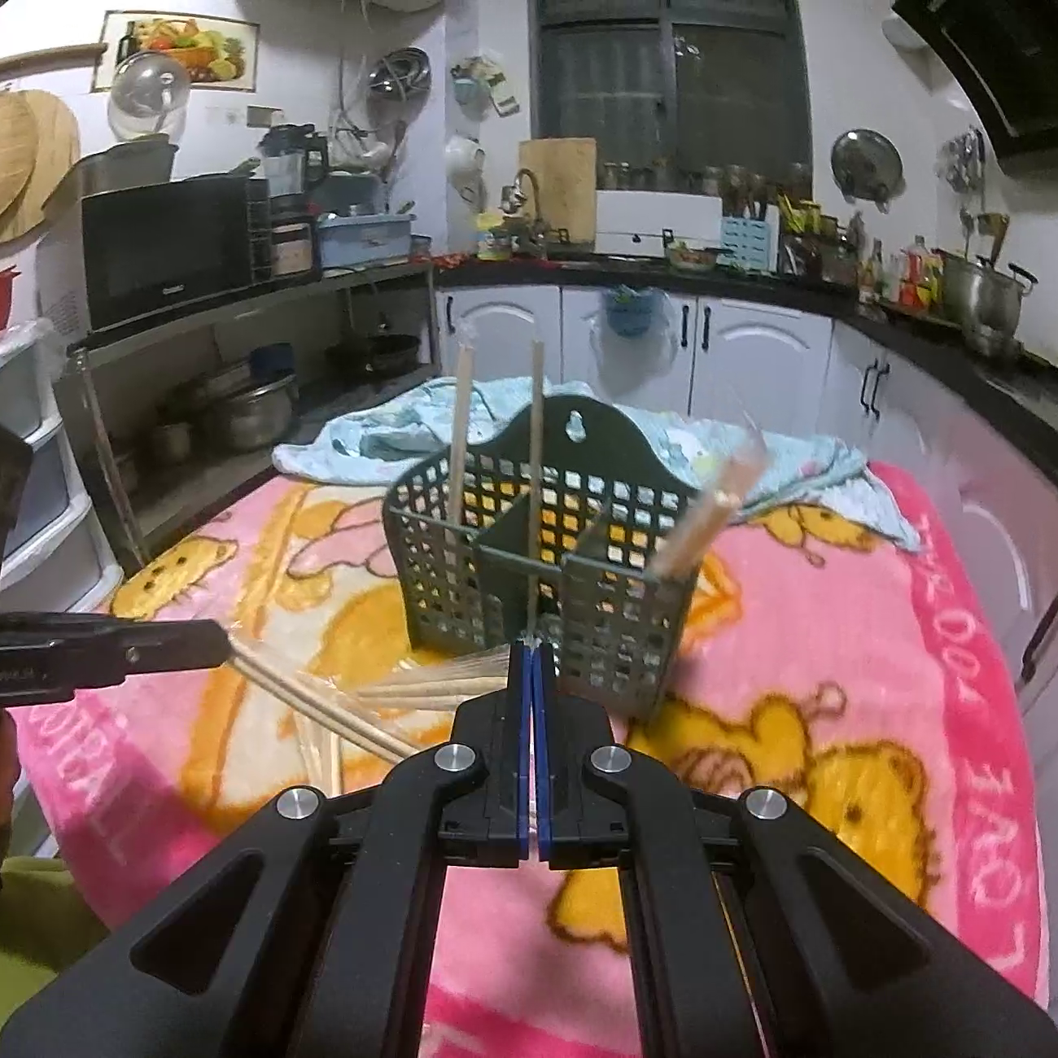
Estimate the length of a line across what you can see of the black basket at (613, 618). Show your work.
Actual span ≈ 14.7 cm
Edge pixels: (510, 640), (589, 398)
Apparent span = √((589 − 510)² + (640 − 398)²) = 255 px
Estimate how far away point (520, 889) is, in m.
0.192
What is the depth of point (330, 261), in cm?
110.8
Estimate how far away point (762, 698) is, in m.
0.281
